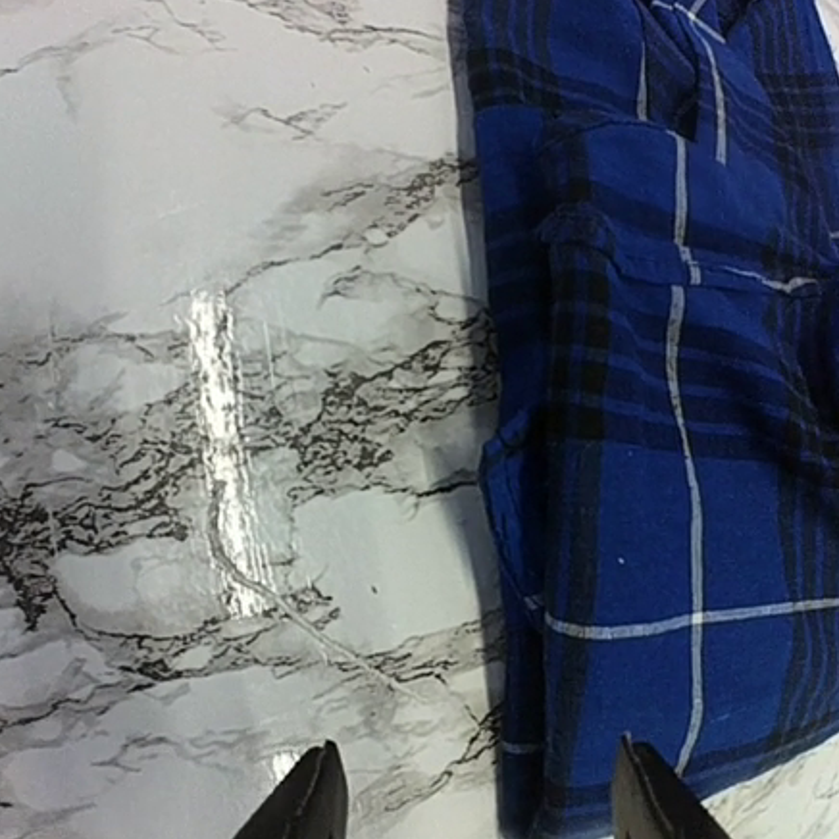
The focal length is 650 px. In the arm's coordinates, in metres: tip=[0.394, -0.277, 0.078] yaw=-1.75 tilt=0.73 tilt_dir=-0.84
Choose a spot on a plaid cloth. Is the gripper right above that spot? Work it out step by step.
Plaid cloth: at (741, 566)
Going straight down, the gripper lands at: (347, 684)
Offset right in the picture ≈ 0.098 m
Offset up in the picture ≈ 0.026 m
Picture right, in the arm's axes = (cos(yaw), sin(yaw)) = (cos(-1.75), sin(-1.75)) = (-0.178, -0.984)
Picture up, in the arm's axes = (-sin(yaw), cos(yaw)) = (0.984, -0.178)
Move = offset right × picture right + offset up × picture up = 0.098 × (-0.178, -0.984) + 0.026 × (0.984, -0.178) = (0.008, -0.101) m
Target = tip + move = (0.394, -0.277) + (0.008, -0.101) = (0.402, -0.378) m
Distance to move = √(0.008² + (-0.101)²) = 0.101 m
Lined up (within 0.02 m)? 0.101 ≥ 0.02, so no
